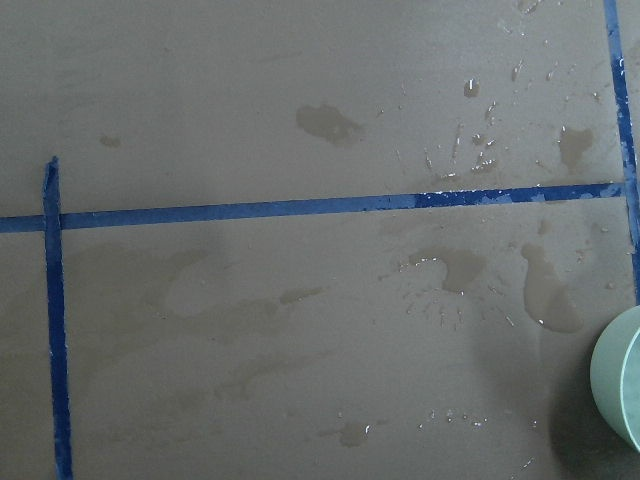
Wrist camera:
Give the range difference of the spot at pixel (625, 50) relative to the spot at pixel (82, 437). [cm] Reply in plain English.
From the camera, the spot at pixel (625, 50) is more distant than the spot at pixel (82, 437) by 5.0 centimeters.
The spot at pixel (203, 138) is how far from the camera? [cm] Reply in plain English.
Measured from the camera, the spot at pixel (203, 138) is 30.4 centimeters away.
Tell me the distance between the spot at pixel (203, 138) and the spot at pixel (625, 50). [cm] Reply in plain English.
The estimated distance from the spot at pixel (625, 50) to the spot at pixel (203, 138) is 31.0 centimeters.
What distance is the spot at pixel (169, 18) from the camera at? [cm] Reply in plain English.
In this image, the depth of the spot at pixel (169, 18) is roughly 30.5 centimeters.
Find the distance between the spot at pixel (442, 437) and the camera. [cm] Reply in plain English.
From the lens, the spot at pixel (442, 437) is about 31.1 centimeters away.
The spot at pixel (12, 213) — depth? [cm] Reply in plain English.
The spot at pixel (12, 213) is at a depth of 29.0 centimeters.
